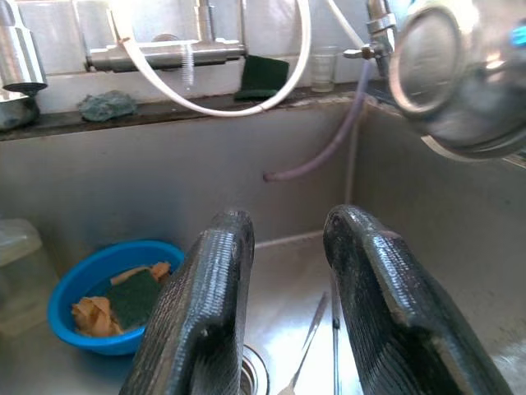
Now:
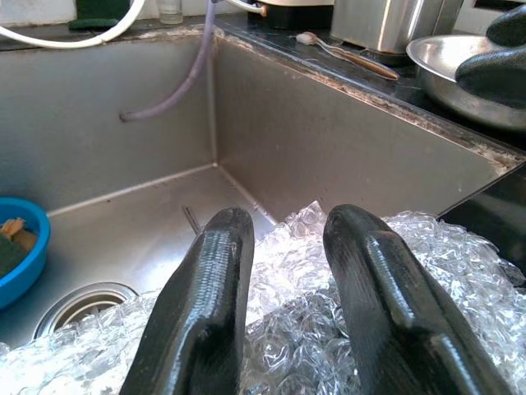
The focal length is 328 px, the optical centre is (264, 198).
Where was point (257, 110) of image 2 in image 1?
[408, 181]
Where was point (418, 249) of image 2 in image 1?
out of view
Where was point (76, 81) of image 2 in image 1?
[233, 144]
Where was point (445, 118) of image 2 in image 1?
out of view
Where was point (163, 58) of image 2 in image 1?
[311, 124]
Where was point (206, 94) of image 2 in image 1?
[347, 158]
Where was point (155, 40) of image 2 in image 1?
[307, 108]
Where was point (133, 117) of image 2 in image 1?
[276, 177]
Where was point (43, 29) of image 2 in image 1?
[213, 99]
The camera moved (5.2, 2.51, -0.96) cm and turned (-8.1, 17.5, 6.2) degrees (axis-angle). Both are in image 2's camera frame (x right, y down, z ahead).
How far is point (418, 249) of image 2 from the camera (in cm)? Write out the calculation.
Match in image 1: out of view, so can't triangulate
Depth ~ 12.2 cm
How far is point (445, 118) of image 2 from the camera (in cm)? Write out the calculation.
Match in image 1: out of view, so can't triangulate
Depth ~ 24.1 cm
